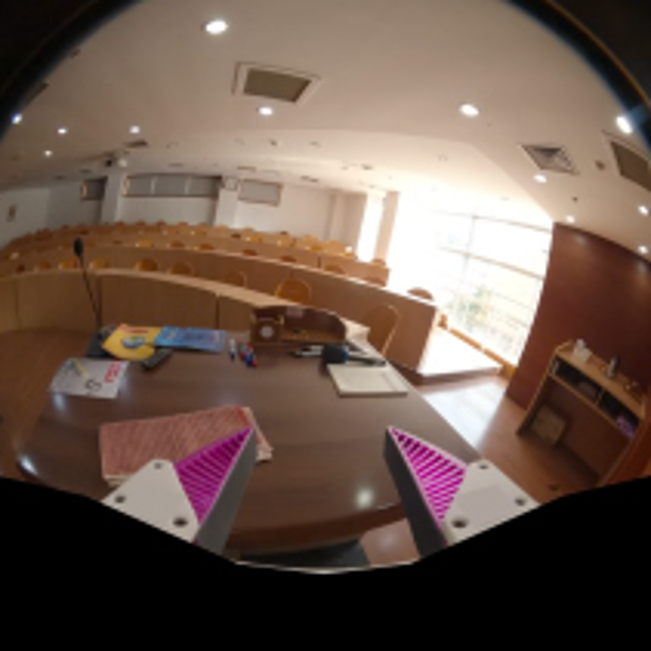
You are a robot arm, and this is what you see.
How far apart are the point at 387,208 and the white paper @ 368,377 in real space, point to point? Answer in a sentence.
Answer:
Between the point at 387,208 and the white paper @ 368,377, the distance is 6.01 m.
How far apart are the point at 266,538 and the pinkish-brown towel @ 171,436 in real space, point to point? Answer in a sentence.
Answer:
Between the point at 266,538 and the pinkish-brown towel @ 171,436, the distance is 0.30 m.
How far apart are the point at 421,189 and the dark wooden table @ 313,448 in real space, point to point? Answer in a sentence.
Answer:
Between the point at 421,189 and the dark wooden table @ 313,448, the distance is 5.01 m.
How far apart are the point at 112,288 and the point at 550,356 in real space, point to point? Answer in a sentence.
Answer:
Between the point at 112,288 and the point at 550,356, the distance is 5.40 m.
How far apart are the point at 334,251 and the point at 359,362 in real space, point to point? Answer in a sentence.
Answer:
Between the point at 334,251 and the point at 359,362, the distance is 4.89 m.
